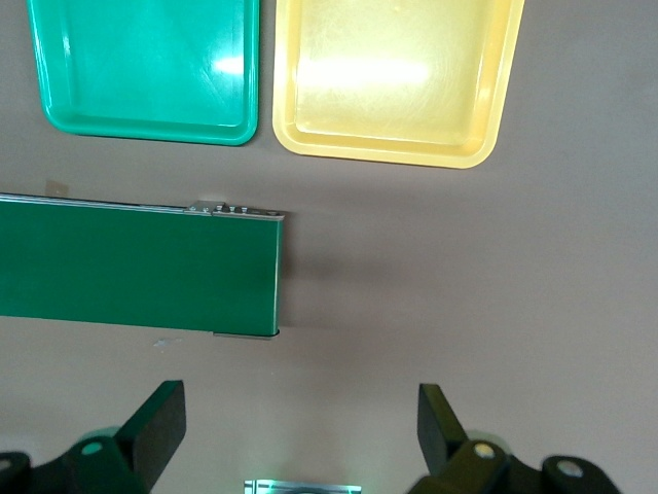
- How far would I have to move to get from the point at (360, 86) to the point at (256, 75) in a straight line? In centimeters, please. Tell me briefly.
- A string stretched from the point at (360, 86) to the point at (256, 75) would measure 12.3 centimeters.
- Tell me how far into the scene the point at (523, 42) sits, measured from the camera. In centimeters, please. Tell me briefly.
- The camera is separated from the point at (523, 42) by 45.8 centimeters.
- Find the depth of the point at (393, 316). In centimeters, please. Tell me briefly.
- The depth of the point at (393, 316) is 56.8 centimeters.
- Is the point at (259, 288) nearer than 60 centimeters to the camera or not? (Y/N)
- Y.
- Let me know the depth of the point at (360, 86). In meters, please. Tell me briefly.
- The distance between the lens and the point at (360, 86) is 0.475 meters.
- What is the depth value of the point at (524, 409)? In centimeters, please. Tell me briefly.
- The estimated depth of the point at (524, 409) from the camera is 61.5 centimeters.
